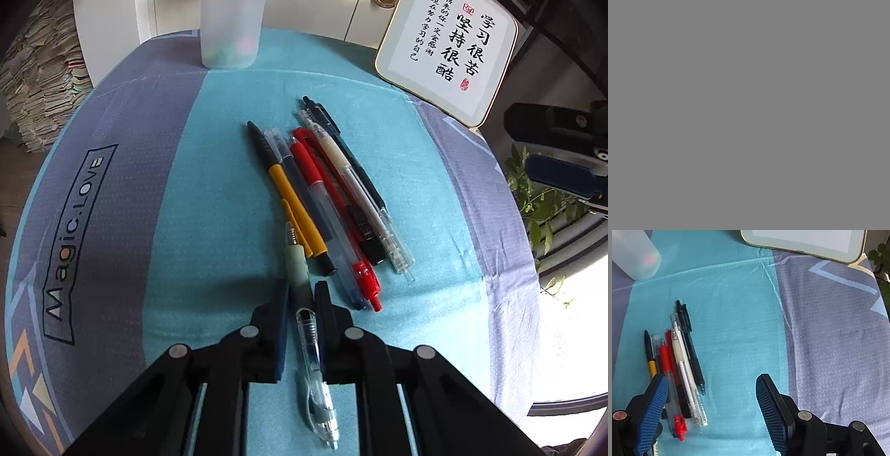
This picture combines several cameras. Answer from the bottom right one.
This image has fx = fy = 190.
The distance from the camera to the pens seen at (681, 370) comes out to 221 millimetres.
The distance from the camera to the cup seen at (632, 250) comes out to 237 millimetres.
The distance from the camera to the point at (617, 436) comes out to 57 millimetres.
The distance from the camera to the point at (871, 288) comes out to 236 millimetres.
The distance from the camera to the point at (770, 446) comes out to 192 millimetres.
The distance from the camera to the point at (721, 307) comes out to 256 millimetres.
